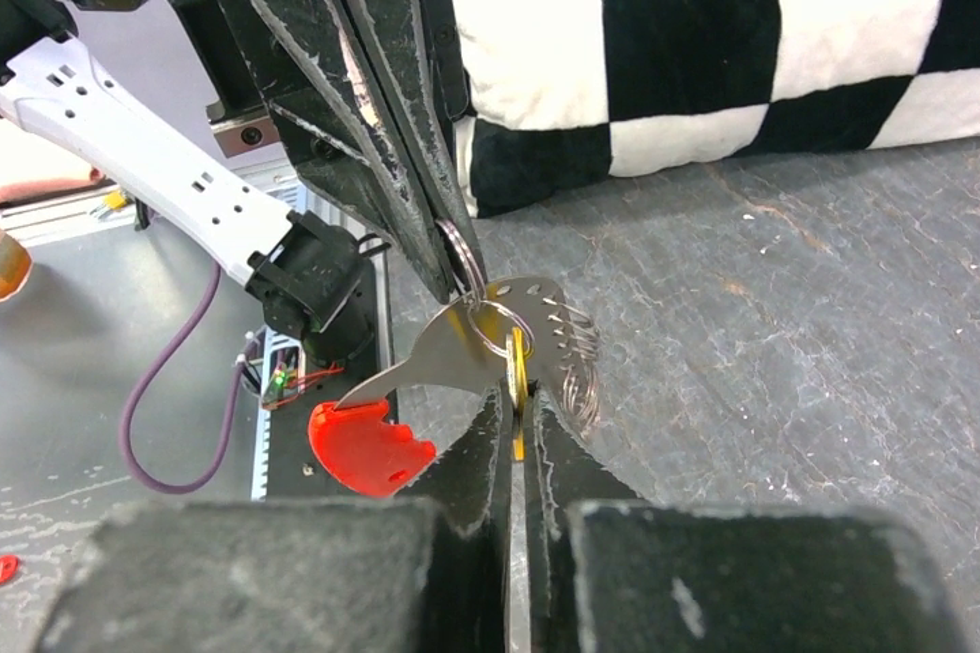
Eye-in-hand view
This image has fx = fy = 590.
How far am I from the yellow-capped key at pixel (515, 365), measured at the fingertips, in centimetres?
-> 1.6 centimetres
